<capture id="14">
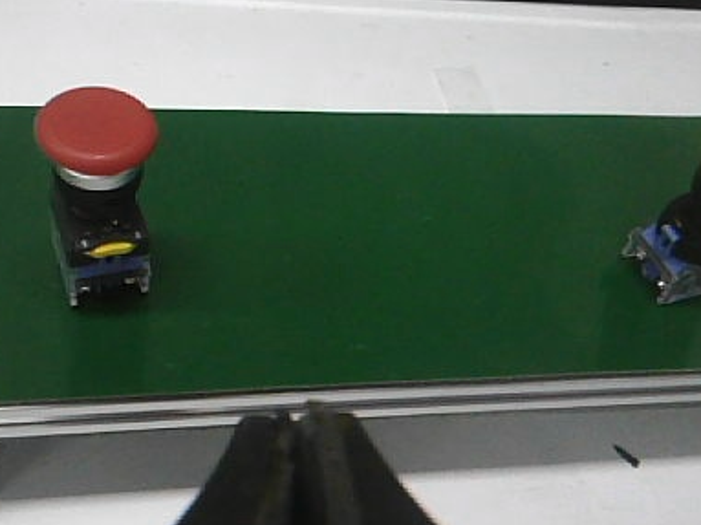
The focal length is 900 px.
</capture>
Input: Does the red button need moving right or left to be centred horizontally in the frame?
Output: Right
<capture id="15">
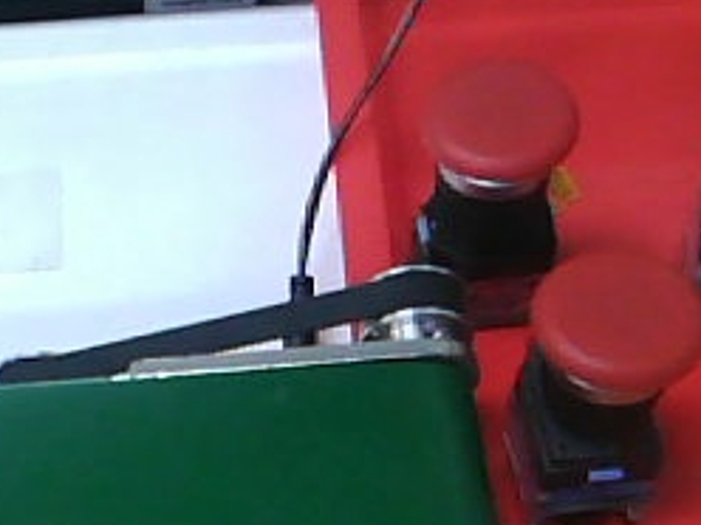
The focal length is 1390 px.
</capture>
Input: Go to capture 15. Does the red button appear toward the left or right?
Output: Right
